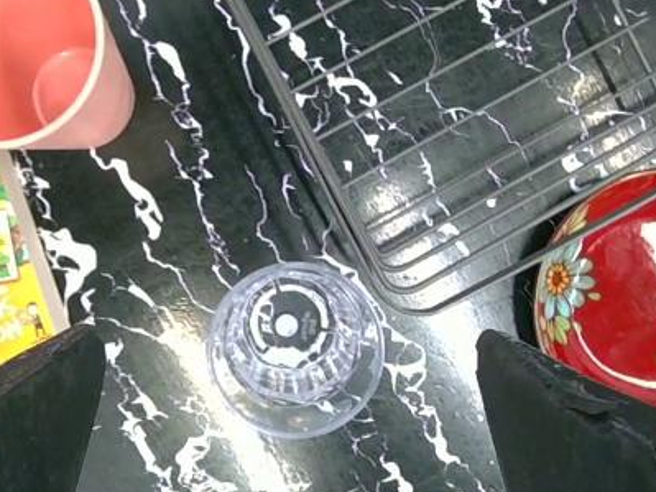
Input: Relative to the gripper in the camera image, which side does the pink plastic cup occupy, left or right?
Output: left
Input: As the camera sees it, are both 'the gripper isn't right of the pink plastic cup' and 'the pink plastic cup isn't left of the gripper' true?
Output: no
